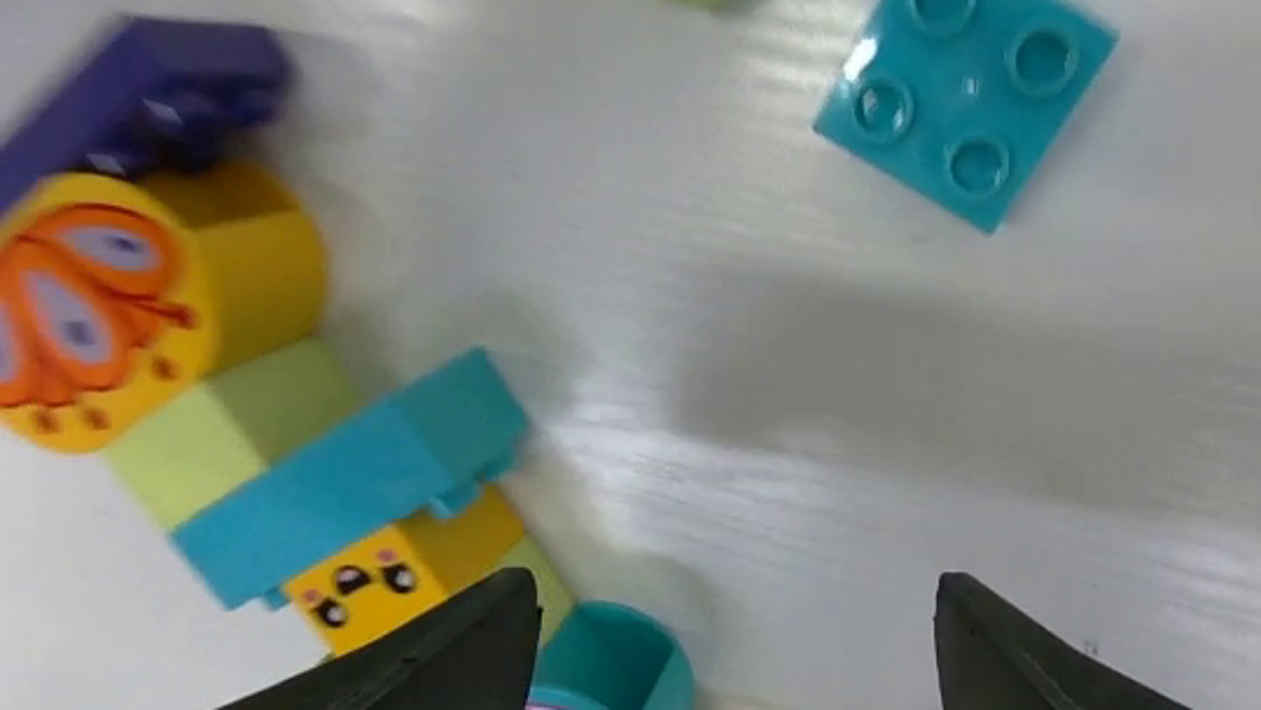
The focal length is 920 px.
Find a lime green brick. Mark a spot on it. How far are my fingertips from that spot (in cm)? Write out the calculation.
Where the fingertips would meet: at (731, 592), depth ≈ 14.9 cm
Lime green brick: at (262, 409), depth ≈ 16.6 cm
Forward = object depth - fingertip depth = 16.6 - 14.9 = 1.7 cm
Right of the fingertips ≈ -8.6 cm
Down from the fingertips ≈ -3.1 cm
Total distance = √(forward² + right² + down²) = √(1.7² + (-8.6)² + (-3.1)²) = 9.3 cm
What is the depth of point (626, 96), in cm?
15.5
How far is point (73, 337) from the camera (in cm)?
15.7
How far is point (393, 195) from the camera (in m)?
0.169
